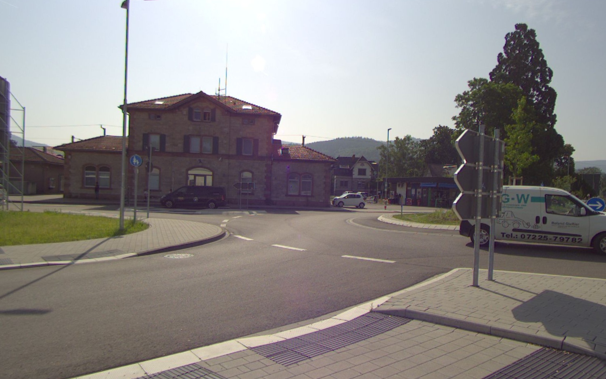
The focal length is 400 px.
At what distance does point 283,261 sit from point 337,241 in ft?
12.4

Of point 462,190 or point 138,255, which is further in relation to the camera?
point 138,255

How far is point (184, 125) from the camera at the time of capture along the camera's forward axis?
126 feet

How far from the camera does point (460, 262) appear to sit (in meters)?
9.06

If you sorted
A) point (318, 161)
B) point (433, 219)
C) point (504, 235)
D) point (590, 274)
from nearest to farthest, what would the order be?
1. point (590, 274)
2. point (504, 235)
3. point (433, 219)
4. point (318, 161)

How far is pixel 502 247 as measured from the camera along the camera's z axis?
1139 centimetres

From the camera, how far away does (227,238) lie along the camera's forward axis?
12.6 m

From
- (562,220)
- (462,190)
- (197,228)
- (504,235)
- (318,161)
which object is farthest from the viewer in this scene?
(318,161)

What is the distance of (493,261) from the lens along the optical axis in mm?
9086

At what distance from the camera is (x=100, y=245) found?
10218 millimetres

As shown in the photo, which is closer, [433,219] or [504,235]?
[504,235]

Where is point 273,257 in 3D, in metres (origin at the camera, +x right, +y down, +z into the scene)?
(-0.70, 1.54, 9.23)

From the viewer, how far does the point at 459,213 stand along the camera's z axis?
634 centimetres

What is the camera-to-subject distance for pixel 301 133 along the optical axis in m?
66.7

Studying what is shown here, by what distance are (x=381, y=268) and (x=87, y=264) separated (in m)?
6.14

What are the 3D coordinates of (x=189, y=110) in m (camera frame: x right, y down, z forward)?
(-11.02, -7.34, 38.53)

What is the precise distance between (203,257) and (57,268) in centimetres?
289

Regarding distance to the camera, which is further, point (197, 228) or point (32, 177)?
point (32, 177)

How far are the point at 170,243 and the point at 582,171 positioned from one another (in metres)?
87.8

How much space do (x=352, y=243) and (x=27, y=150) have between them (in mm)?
44735

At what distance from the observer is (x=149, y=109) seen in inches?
1506

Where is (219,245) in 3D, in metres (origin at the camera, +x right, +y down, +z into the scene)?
(-2.37, 1.52, 11.19)

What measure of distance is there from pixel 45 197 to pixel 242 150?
57.1 feet
